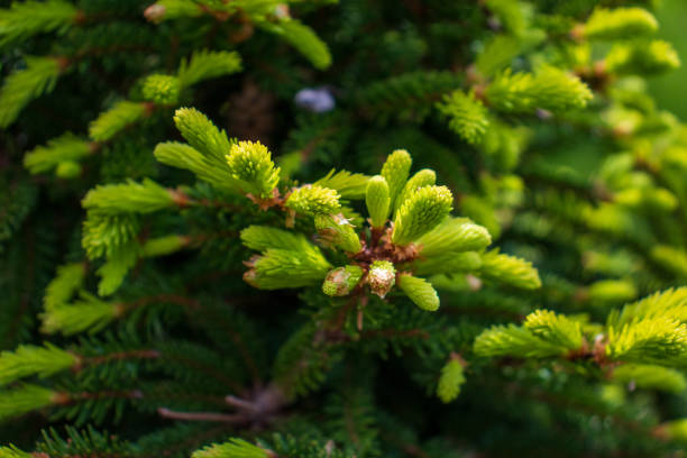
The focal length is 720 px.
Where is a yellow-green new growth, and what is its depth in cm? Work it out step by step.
Position in the image: (537, 91)
Edges: (485, 92), (591, 91)
Span in the image = sqrt((591 - 485)**2 + (92 - 91)**2) = 106 px
True span ~ 3.6 cm
Depth = focal length * true span / span in the image = 720 * 3.6 / 106 = 24.5 cm
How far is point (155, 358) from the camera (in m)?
0.26
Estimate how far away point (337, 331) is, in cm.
23.9
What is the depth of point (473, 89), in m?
0.26
